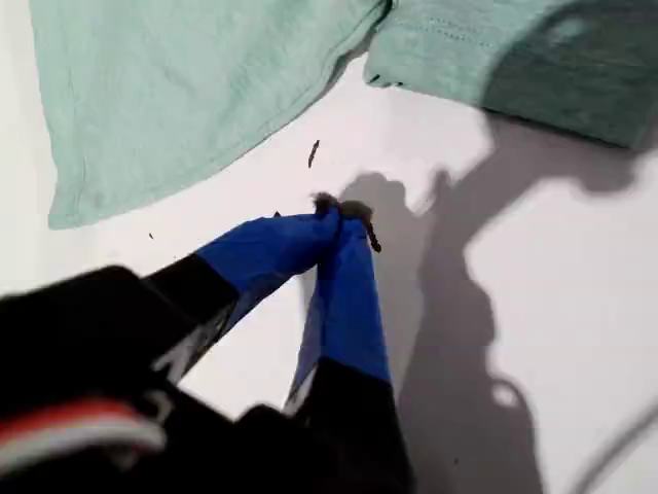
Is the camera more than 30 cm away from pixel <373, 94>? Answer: Nope
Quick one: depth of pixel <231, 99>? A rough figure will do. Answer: 22 cm
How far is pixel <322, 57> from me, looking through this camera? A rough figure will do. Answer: 20 cm
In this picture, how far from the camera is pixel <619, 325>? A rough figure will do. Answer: 16 cm
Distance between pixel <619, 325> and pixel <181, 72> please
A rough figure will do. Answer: 20 cm
